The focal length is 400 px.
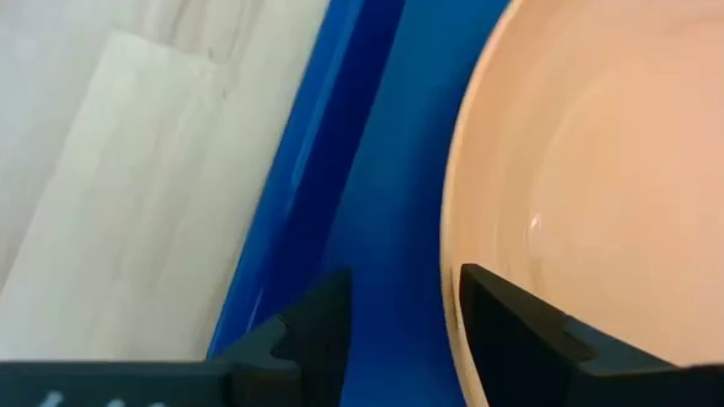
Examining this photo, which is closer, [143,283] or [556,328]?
[556,328]

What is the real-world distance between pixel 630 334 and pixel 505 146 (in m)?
0.080

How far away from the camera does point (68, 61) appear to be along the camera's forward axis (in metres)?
0.154

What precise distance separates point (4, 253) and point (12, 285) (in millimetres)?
12

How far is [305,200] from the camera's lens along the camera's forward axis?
0.132 m

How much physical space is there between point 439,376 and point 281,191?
89mm

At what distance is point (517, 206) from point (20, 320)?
180mm

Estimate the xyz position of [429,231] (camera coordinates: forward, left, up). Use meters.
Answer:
(0.151, -0.026, -0.011)

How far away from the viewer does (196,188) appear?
0.495 ft

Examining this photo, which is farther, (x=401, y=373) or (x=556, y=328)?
(x=401, y=373)

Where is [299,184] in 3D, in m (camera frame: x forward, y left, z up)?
(0.128, 0.020, 0.006)

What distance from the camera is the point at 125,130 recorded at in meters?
0.152

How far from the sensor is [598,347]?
0.199ft

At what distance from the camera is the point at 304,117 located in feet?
0.427

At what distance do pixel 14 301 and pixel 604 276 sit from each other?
0.210m

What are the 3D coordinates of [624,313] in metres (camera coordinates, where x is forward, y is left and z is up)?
(0.137, -0.092, -0.039)

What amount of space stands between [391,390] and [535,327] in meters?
0.094

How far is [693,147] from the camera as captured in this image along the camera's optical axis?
0.142 metres

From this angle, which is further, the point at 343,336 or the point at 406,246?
the point at 406,246

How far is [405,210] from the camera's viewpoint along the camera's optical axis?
15.1 cm

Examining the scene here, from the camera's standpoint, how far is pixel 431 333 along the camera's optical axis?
0.485ft
